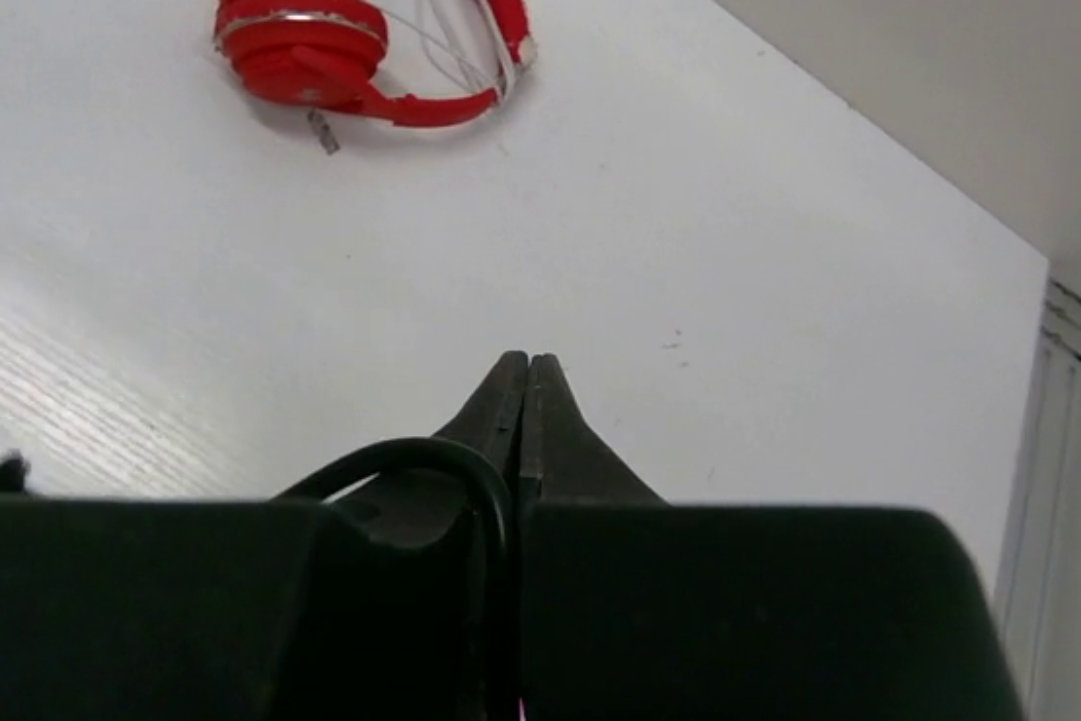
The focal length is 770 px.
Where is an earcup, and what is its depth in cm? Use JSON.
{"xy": [265, 28], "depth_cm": 39.9}
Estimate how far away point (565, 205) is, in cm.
51.2
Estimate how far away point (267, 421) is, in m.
0.396
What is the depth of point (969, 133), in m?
0.631
